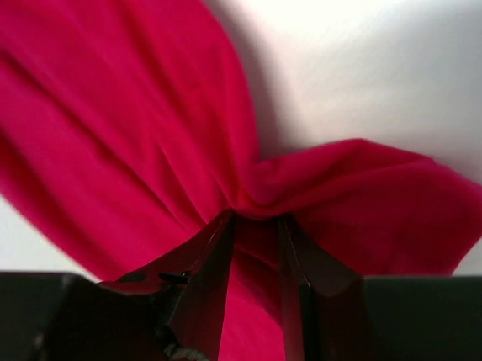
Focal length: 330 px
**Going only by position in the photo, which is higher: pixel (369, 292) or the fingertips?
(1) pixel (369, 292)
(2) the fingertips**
2

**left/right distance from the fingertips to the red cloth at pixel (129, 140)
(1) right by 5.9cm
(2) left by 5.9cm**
2

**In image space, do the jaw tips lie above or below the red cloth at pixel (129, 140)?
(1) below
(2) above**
1

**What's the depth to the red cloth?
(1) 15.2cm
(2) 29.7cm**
1

